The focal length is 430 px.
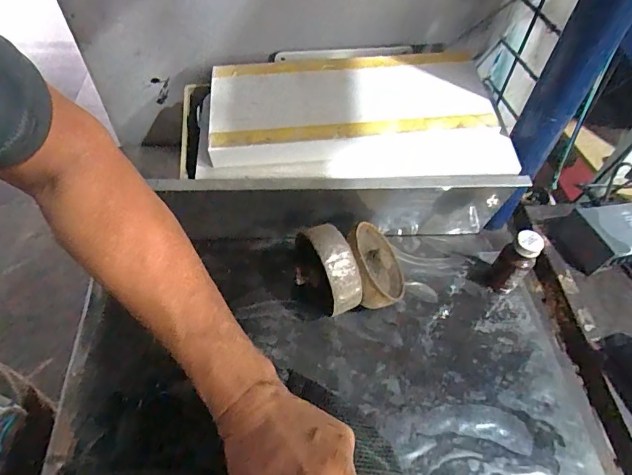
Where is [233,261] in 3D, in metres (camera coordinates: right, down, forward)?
(-0.106, 0.030, 0.546)

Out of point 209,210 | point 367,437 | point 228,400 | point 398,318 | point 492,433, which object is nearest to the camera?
point 228,400

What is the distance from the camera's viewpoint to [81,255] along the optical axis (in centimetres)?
32.8

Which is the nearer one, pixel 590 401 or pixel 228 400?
pixel 228 400

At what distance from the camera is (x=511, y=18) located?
0.500 metres

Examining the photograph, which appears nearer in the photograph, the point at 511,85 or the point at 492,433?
the point at 492,433

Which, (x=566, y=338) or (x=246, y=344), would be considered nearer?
(x=246, y=344)

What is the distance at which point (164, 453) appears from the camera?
1.324 feet

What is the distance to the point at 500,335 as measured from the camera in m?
0.497

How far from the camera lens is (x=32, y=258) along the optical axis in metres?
1.502

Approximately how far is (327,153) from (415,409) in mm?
277

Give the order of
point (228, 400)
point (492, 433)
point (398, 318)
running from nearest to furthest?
point (228, 400), point (492, 433), point (398, 318)

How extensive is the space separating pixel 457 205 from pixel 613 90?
44.6cm

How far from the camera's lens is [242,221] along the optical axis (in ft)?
1.815

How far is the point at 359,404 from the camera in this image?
44.9 centimetres

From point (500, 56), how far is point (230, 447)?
0.551 meters

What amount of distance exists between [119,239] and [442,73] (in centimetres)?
37.4

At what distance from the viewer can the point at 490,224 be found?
1.890ft

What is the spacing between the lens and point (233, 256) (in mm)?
548

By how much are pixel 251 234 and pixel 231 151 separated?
5.85 inches

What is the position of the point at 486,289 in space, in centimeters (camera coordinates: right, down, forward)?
(20.8, 6.3, 52.6)

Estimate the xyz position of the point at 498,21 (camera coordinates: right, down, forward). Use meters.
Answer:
(0.218, -0.258, 0.504)

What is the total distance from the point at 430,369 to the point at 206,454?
9.61 inches
